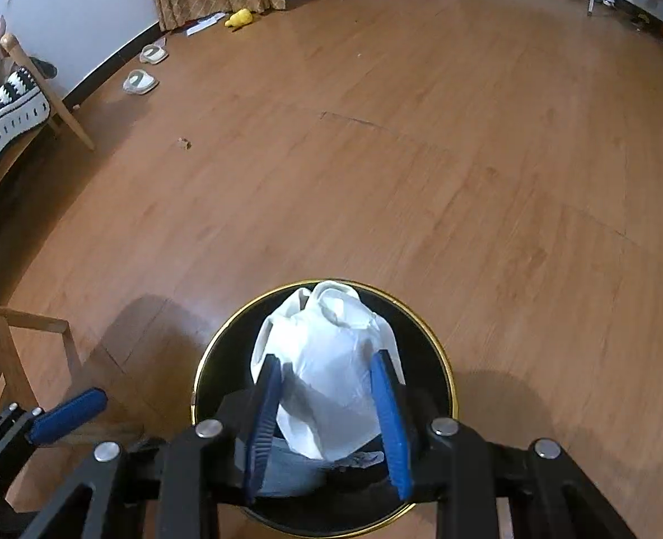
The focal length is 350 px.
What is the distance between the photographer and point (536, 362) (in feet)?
1.585

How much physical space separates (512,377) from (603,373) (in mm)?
193

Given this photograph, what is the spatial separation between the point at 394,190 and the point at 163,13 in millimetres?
1895

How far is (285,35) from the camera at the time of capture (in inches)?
44.97

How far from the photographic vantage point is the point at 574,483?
0.163 ft

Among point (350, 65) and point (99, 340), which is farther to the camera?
point (350, 65)

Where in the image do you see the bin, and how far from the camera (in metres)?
[444,362], 0.277 metres

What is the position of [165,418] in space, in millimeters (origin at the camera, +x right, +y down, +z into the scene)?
(-309, 275, 543)

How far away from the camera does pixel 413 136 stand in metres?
0.750

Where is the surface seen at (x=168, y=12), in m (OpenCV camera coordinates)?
(-0.939, -1.509, 1.413)

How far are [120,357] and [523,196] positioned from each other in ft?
3.011

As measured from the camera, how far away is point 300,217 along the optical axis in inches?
27.14

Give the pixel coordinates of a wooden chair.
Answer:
[12,358]

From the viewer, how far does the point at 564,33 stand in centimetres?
96.8

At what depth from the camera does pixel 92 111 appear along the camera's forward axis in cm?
123.9

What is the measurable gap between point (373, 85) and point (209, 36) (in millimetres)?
1049

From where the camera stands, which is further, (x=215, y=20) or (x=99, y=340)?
(x=215, y=20)

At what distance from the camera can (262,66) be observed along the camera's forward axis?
103.6 cm

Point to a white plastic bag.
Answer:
(326, 339)

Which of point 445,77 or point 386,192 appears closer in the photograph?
point 386,192
